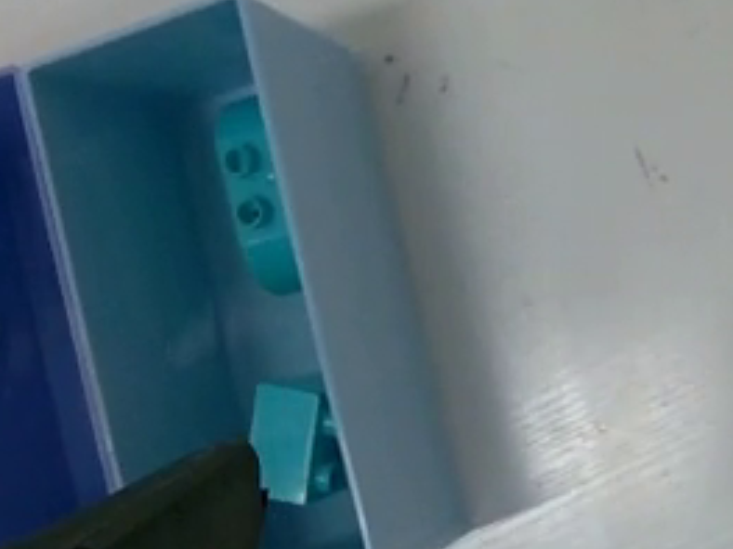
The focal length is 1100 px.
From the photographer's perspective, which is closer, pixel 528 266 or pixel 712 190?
pixel 712 190

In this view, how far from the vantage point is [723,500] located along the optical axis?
31.9 centimetres

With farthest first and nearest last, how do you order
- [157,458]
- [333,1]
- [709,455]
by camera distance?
[333,1] → [157,458] → [709,455]

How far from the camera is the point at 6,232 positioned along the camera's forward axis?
42.6 cm

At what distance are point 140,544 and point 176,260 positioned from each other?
0.266 meters

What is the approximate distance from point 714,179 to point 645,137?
1.01 inches

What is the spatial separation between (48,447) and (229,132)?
0.466 ft

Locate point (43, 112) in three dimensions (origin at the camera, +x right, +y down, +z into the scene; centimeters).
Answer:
(-9.0, -4.6, 34.1)

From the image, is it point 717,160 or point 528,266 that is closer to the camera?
point 717,160

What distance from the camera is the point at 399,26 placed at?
370 mm

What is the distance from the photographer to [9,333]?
41.4cm

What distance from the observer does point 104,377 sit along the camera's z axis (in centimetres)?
33.3

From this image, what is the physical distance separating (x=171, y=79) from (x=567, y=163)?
0.129 metres

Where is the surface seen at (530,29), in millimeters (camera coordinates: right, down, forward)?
(53, -78, 350)

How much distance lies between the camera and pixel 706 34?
32.6 centimetres

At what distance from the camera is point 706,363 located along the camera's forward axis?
0.323 metres

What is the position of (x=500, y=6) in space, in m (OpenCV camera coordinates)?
(0.043, -0.086, 0.355)

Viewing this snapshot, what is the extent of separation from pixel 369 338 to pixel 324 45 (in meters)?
0.094

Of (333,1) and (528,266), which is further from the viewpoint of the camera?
(333,1)

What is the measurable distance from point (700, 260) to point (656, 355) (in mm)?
32

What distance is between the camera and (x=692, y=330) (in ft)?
1.066

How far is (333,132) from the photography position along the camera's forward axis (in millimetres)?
342

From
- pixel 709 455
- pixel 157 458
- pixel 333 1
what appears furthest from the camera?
pixel 333 1
